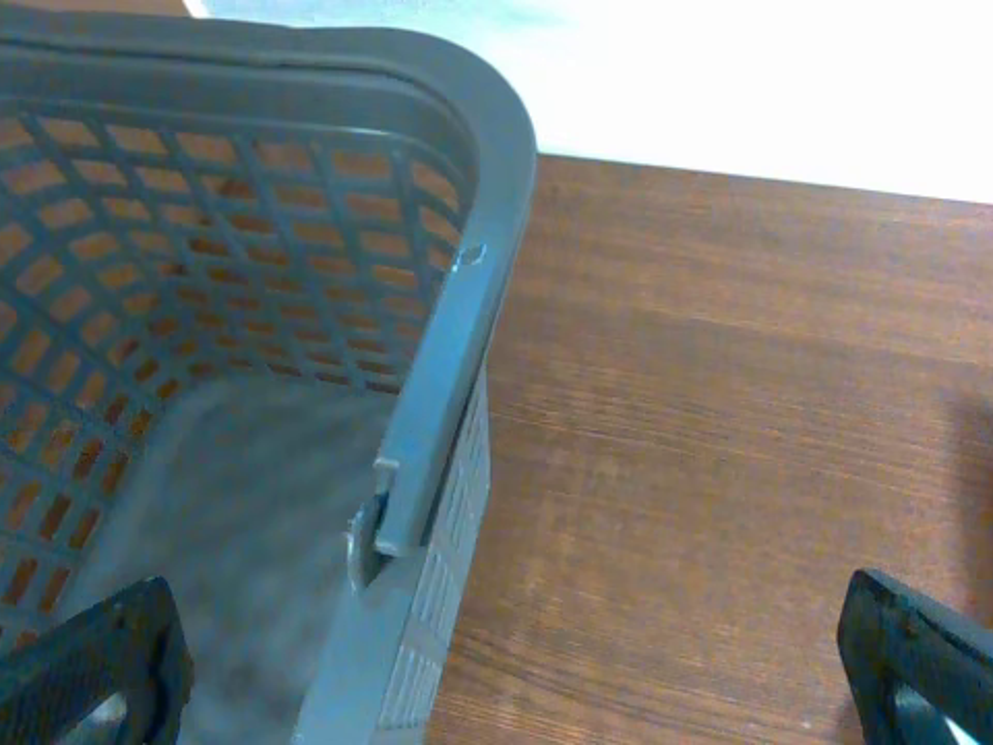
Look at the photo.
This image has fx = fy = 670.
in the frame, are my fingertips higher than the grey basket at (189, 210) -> No.
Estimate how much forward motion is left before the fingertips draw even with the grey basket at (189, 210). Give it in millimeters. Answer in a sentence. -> Along the gripper's pointing direction, the grey basket at (189, 210) lies ahead of the fingertips by 287 mm.
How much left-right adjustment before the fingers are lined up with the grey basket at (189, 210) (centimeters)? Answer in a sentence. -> The side-to-side move that centers the gripper on the grey basket at (189, 210) is 17.3 cm to the left.
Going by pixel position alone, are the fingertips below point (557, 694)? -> No.
